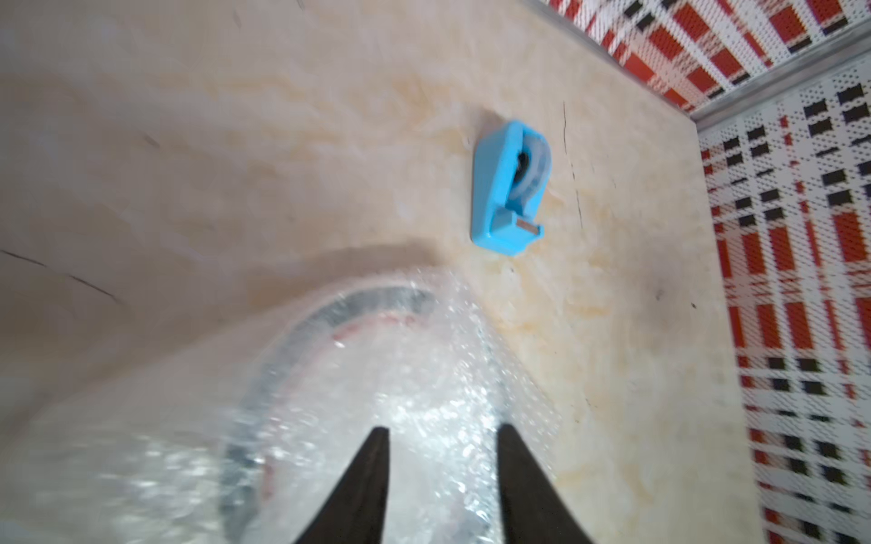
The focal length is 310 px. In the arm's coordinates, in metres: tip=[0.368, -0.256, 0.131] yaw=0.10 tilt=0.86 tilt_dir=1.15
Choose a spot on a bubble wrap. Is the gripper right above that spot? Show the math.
Bubble wrap: pixel (216, 459)
Where the gripper would land: (347, 397)
Error right in the picture ≈ -0.064 m
Error up in the picture ≈ -0.024 m
Picture right, in the arm's axes = (cos(yaw), sin(yaw)) = (cos(0.10), sin(0.10)) = (0.995, 0.100)
Picture up, in the arm's axes = (-sin(yaw), cos(yaw)) = (-0.100, 0.995)
Move = error right × picture right + error up × picture up = -0.064 × (0.995, 0.100) + (-0.024) × (-0.100, 0.995) = (-0.061, -0.030) m
New position = tip + move = (0.368, -0.256) + (-0.061, -0.030) = (0.307, -0.286) m
Distance to move = √((-0.061)² + (-0.030)²) = 0.068 m
Lined up (within 0.02 m)? 0.068 ≥ 0.02, so no
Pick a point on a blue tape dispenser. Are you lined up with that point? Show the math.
Blue tape dispenser: pixel (512, 155)
Where the gripper would land: (347, 397)
Error right in the picture ≈ 0.113 m
Error up in the picture ≈ 0.171 m
Picture right, in the arm's axes = (cos(yaw), sin(yaw)) = (cos(0.10), sin(0.10)) = (0.995, 0.100)
Picture up, in the arm's axes = (-sin(yaw), cos(yaw)) = (-0.100, 0.995)
Move = error right × picture right + error up × picture up = 0.113 × (0.995, 0.100) + 0.171 × (-0.100, 0.995) = (0.095, 0.181) m
New position = tip + move = (0.368, -0.256) + (0.095, 0.181) = (0.463, -0.075) m
Distance to move = √(0.095² + 0.181²) = 0.204 m
Lined up (within 0.02 m)? 0.204 ≥ 0.02, so no
